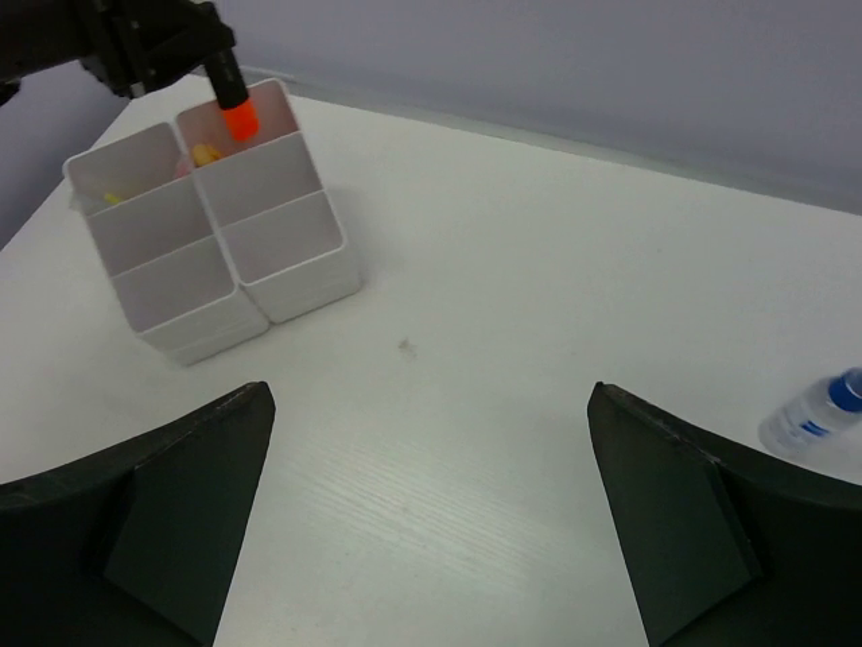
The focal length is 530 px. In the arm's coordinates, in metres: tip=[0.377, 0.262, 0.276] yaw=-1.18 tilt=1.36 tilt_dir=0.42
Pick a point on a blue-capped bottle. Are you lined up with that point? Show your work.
Blue-capped bottle: pixel (827, 407)
Going straight down, the gripper lands at: (480, 530)
Error right in the image: about 0.215 m
Error up in the image: about 0.055 m
Image right, in the arm's axes = (cos(yaw), sin(yaw)) = (cos(-1.18), sin(-1.18)) = (0.381, -0.925)
Image up, in the arm's axes = (-sin(yaw), cos(yaw)) = (0.925, 0.381)
Move = error right * image right + error up * image up = 0.215 * (0.381, -0.925) + 0.055 * (0.925, 0.381) = (0.133, -0.178) m
Target = tip + move = (0.377, 0.262) + (0.133, -0.178) = (0.510, 0.084) m
Distance to move = sqrt(0.133^2 + (-0.178)^2) = 0.222 m
Lined up (within 0.02 m)? 0.222 >= 0.02, so no
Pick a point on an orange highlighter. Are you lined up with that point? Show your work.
Orange highlighter: pixel (222, 68)
Going straight down, the gripper lands at: (480, 530)
Error right in the image: about -0.161 m
Error up in the image: about 0.287 m
Image right, in the arm's axes = (cos(yaw), sin(yaw)) = (cos(-1.18), sin(-1.18)) = (0.381, -0.925)
Image up, in the arm's axes = (-sin(yaw), cos(yaw)) = (0.925, 0.381)
Move = error right * image right + error up * image up = -0.161 * (0.381, -0.925) + 0.287 * (0.925, 0.381) = (0.204, 0.258) m
Target = tip + move = (0.377, 0.262) + (0.204, 0.258) = (0.581, 0.520) m
Distance to move = sqrt(0.204^2 + 0.258^2) = 0.329 m
Lined up (within 0.02 m)? 0.329 >= 0.02, so no
